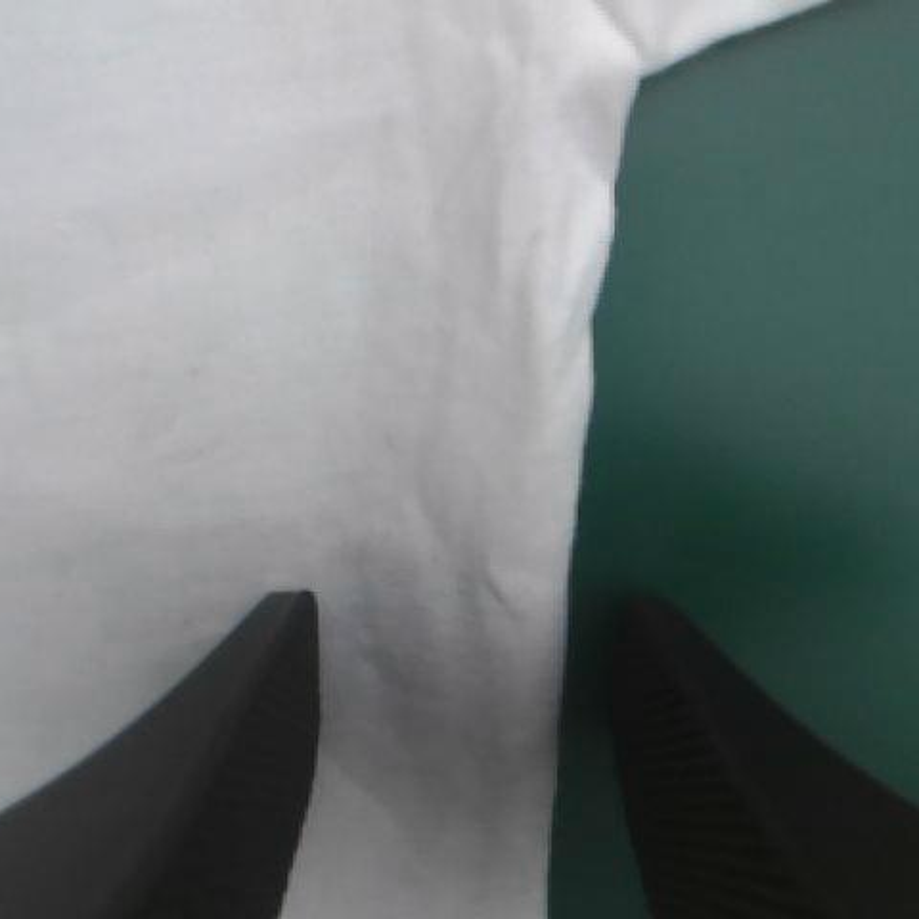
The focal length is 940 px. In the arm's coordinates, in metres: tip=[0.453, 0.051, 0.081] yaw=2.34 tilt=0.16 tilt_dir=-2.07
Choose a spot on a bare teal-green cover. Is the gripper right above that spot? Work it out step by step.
Bare teal-green cover: at (843, 383)
Spot straight below the gripper: (467, 663)
Gap right in the picture ≈ 0.043 m
Gap up in the picture ≈ 0.037 m
Picture right, in the arm's axes = (cos(yaw), sin(yaw)) = (cos(2.34), sin(2.34)) = (-0.696, 0.718)
Picture up, in the arm's axes = (-sin(yaw), cos(yaw)) = (-0.718, -0.696)
Move = gap right × picture right + gap up × picture up = 0.043 × (-0.696, 0.718) + 0.037 × (-0.718, -0.696) = (-0.056, 0.005) m
Target = tip + move = (0.453, 0.051) + (-0.056, 0.005) = (0.397, 0.056) m
Length of the move = √((-0.056)² + 0.005²) = 0.056 m
Lined up (within 0.02 m)? 0.056 ≥ 0.02, so no
